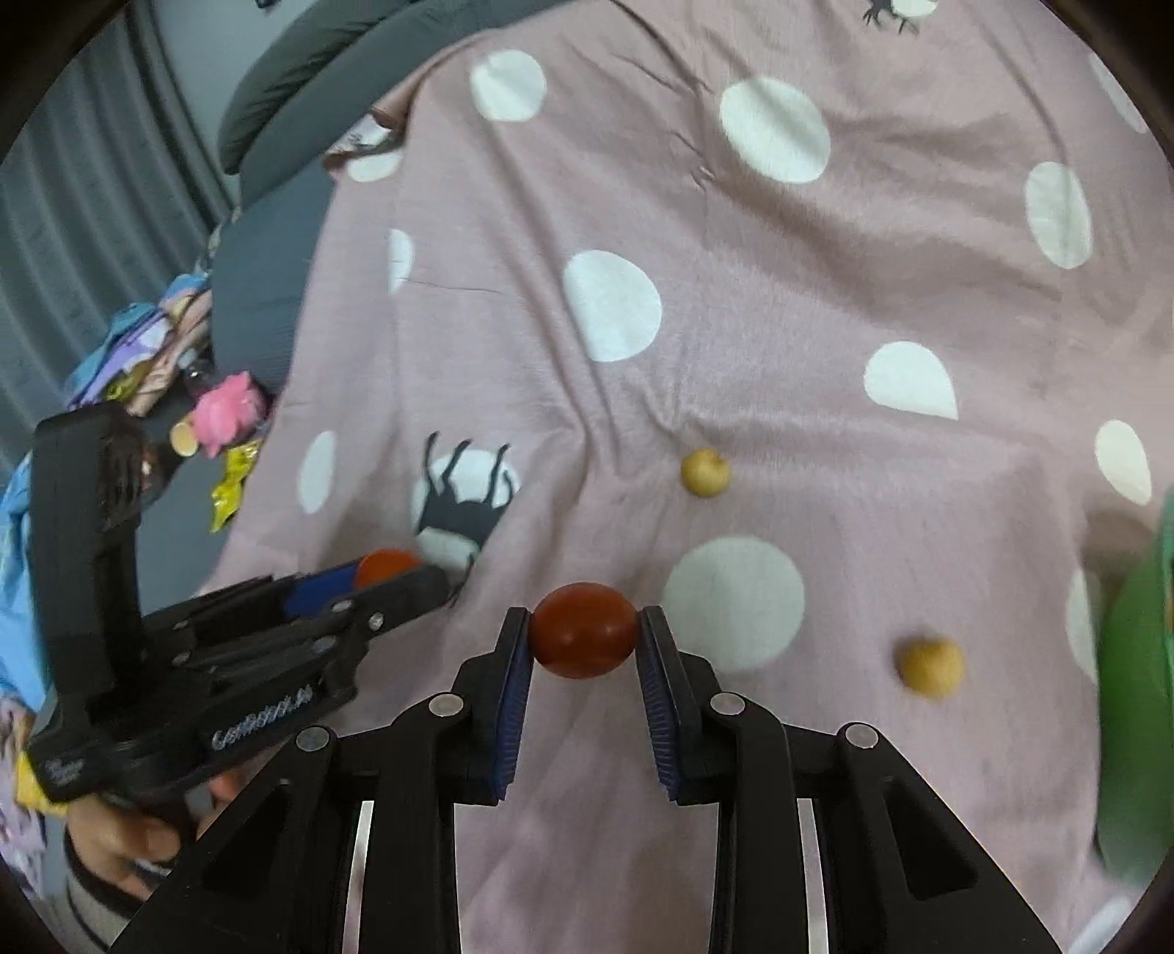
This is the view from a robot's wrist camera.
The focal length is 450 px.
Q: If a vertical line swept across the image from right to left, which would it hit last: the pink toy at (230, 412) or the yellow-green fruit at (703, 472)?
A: The pink toy.
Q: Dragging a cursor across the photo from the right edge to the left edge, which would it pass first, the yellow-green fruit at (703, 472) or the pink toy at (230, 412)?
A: The yellow-green fruit.
